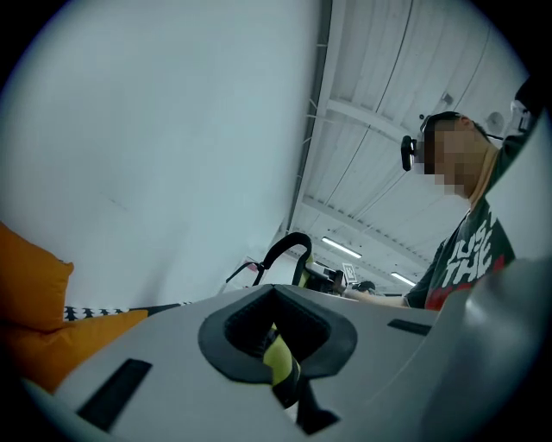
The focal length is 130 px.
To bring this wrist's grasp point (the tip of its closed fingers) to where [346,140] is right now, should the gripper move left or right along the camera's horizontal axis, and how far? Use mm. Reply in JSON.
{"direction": "right", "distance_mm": 892}

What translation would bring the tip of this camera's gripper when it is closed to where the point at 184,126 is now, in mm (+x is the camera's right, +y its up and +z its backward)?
(-275, 333, -180)

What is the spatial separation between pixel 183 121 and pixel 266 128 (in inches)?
21.60

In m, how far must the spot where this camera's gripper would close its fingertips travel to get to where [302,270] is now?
0.29

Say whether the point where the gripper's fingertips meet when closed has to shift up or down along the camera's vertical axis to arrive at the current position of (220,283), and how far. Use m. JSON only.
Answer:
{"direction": "down", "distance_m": 0.535}

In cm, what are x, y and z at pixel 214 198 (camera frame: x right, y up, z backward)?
(-28.6, 10.4, -58.8)

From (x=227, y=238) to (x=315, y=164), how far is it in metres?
1.76

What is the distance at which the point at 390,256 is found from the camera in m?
2.69

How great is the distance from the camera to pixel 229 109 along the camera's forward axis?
1.302 ft

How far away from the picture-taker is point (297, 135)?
1.25 metres

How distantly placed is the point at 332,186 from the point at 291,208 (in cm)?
121.1

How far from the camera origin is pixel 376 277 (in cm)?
370.5

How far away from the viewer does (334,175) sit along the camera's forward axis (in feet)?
6.27

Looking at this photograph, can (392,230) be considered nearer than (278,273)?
Yes

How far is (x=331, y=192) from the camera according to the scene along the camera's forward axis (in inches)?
88.66

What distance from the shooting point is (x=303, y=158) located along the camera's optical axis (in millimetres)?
1828

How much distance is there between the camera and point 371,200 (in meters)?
1.87

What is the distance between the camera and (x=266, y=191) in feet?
3.88

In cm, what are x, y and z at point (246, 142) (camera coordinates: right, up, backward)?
(-14.1, 40.1, -59.7)

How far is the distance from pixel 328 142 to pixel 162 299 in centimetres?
218.2

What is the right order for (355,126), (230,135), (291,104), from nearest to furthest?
(230,135)
(291,104)
(355,126)

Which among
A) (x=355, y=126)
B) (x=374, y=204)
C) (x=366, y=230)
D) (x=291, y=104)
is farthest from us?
(x=366, y=230)

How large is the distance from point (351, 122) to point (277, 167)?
104.4 cm

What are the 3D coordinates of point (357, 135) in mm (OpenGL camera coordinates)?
(982, 1008, -1212)

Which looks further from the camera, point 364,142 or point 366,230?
point 366,230

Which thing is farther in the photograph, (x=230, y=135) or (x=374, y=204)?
(x=374, y=204)

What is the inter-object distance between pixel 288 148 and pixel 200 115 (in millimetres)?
1030
